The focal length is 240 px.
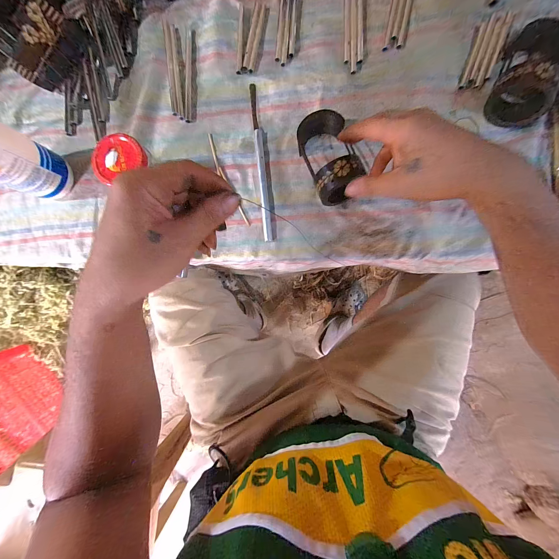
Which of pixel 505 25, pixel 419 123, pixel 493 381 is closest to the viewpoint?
pixel 419 123

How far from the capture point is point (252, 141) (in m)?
0.37

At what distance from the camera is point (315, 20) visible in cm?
35.9

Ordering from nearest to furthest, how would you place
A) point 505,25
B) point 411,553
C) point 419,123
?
point 411,553
point 419,123
point 505,25

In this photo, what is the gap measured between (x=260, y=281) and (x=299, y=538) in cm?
75.6

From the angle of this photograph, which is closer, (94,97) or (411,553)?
(411,553)

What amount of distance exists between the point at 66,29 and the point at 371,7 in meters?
0.44

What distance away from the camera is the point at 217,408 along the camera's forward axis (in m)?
0.40

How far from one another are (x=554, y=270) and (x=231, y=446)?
0.45m

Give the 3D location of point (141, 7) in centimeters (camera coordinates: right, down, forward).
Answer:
(-21.4, -42.4, 37.3)

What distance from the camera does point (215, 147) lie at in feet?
1.23

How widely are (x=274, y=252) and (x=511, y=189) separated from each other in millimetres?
262

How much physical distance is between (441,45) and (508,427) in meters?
1.08

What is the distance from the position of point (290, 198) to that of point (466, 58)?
314mm

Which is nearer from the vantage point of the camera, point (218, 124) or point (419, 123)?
point (419, 123)

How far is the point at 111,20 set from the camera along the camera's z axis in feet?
1.19

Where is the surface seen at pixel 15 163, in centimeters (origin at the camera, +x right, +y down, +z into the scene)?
(-33.4, -14.6, 30.3)

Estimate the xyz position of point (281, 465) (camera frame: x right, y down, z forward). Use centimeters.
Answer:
(0.2, 19.7, 25.5)

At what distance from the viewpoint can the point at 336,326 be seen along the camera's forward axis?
0.76m

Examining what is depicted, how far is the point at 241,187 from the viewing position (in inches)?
14.64

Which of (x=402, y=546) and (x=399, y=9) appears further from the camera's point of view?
(x=399, y=9)

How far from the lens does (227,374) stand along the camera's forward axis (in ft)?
1.36

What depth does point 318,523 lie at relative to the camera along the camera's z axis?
197 millimetres
